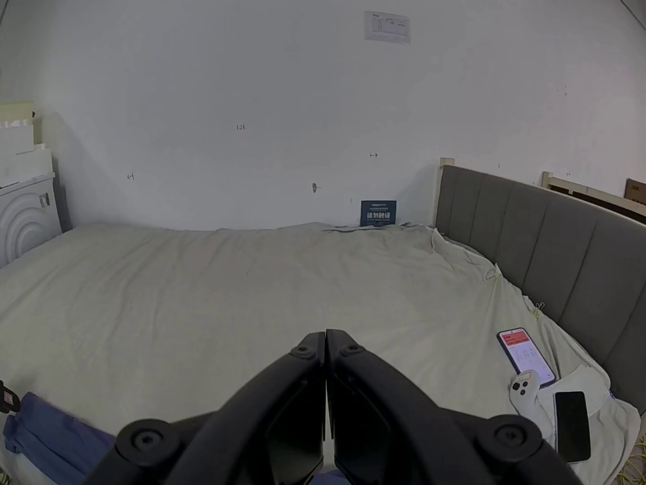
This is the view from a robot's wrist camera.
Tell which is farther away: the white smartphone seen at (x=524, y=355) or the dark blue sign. the dark blue sign
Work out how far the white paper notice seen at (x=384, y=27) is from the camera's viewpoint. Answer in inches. 38 inches
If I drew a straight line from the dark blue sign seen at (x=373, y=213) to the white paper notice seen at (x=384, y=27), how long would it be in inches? 36 inches
